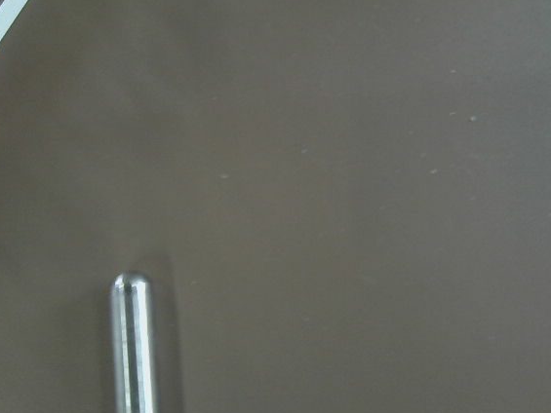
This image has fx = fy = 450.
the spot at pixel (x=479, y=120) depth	279 millimeters
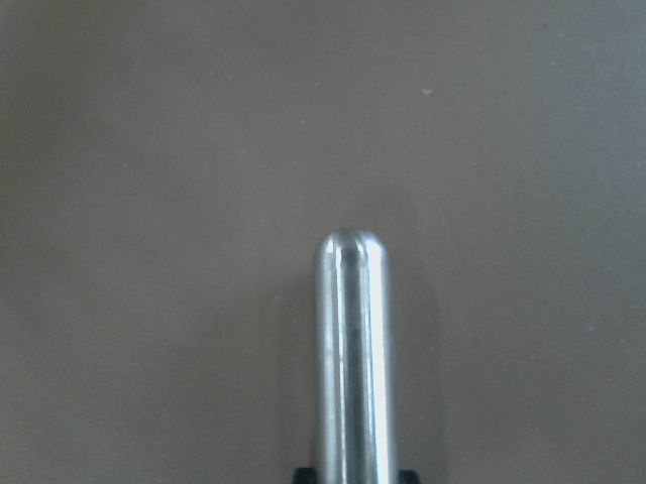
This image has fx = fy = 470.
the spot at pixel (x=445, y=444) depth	156 millimeters
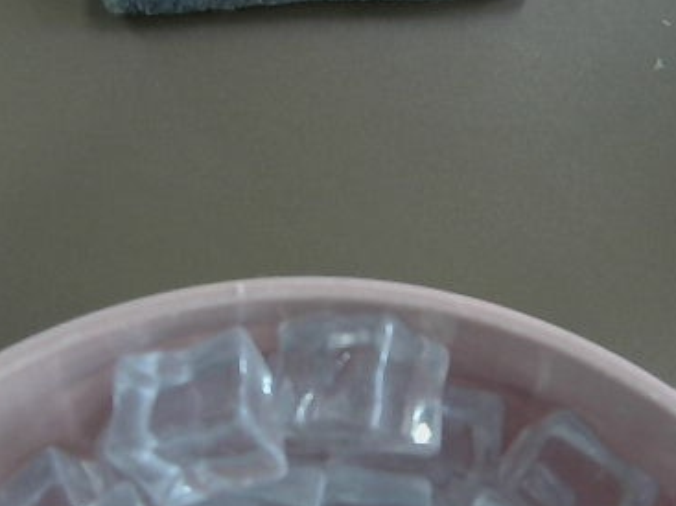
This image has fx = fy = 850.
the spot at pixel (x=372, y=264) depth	235 millimeters
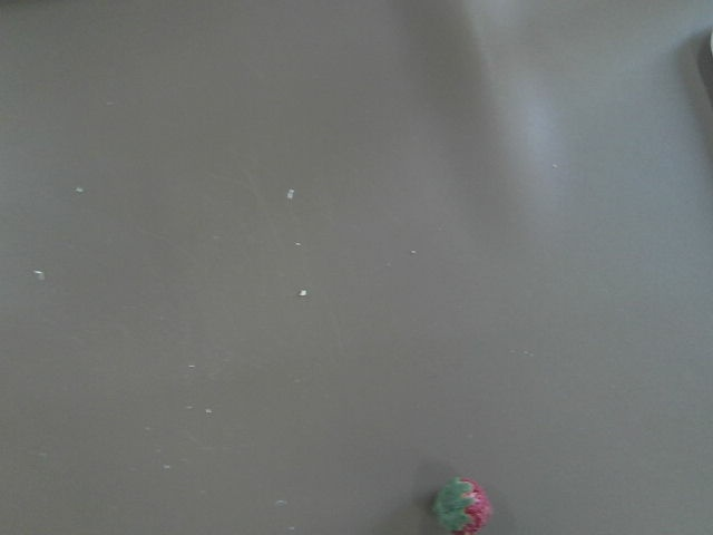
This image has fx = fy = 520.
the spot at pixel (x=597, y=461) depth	333 millimeters
